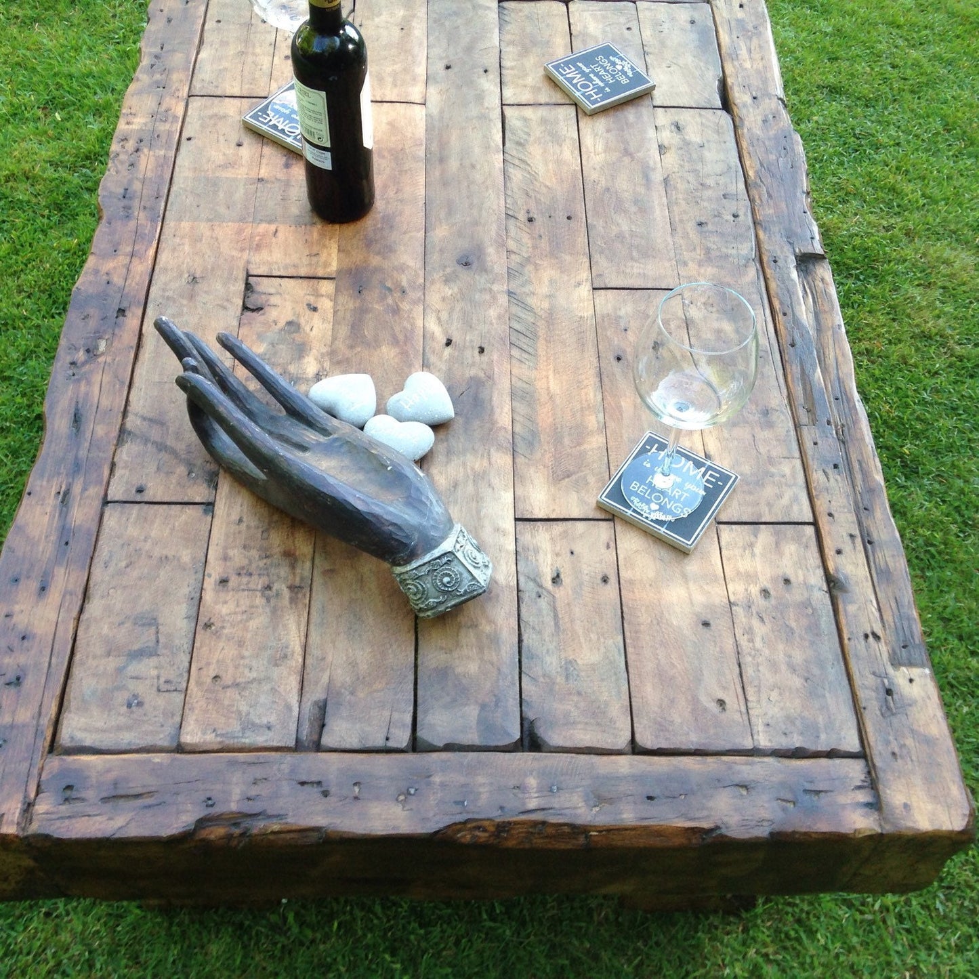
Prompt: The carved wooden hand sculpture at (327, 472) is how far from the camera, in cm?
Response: The carved wooden hand sculpture at (327, 472) sits about 137.8cm away.

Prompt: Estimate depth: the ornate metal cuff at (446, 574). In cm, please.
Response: The depth is 134.2cm.

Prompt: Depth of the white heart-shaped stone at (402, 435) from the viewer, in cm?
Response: The depth is 145.3cm.

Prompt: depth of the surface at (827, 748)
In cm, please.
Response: It's about 132.3cm away.

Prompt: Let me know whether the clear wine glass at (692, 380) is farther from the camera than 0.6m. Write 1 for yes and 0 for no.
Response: 1

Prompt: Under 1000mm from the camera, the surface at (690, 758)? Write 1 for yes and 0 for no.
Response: 0

